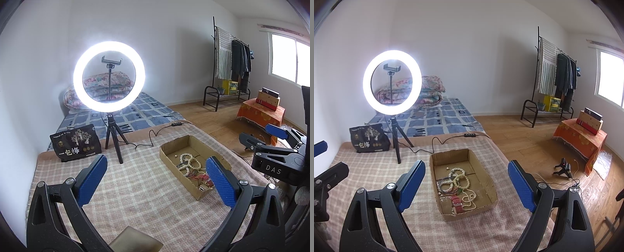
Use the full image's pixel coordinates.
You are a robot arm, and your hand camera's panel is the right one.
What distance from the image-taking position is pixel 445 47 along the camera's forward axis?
1331mm

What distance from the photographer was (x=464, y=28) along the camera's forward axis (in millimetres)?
1241

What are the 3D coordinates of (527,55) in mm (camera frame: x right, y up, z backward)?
(1076, 1300, -1614)

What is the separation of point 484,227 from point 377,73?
155.9 cm

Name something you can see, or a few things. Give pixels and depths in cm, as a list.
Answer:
- shallow cardboard box [489, 177]: 35.5 cm
- checked blanket [372, 170]: 37.7 cm

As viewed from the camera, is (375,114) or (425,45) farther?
(425,45)

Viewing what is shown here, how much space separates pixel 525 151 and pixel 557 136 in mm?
632

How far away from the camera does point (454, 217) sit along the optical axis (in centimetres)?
24.7

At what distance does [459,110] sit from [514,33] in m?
1.657

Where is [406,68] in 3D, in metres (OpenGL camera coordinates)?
(-0.216, 0.218, -0.351)

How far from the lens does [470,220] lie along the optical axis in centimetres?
27.0

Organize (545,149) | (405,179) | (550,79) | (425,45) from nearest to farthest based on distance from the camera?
1. (405,179)
2. (545,149)
3. (425,45)
4. (550,79)

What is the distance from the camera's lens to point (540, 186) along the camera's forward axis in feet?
0.222

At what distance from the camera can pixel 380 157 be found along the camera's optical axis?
0.465m

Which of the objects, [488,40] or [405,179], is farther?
[488,40]

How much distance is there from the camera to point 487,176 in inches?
14.39

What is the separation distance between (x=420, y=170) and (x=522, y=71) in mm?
2198

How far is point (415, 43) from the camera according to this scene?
1187 millimetres
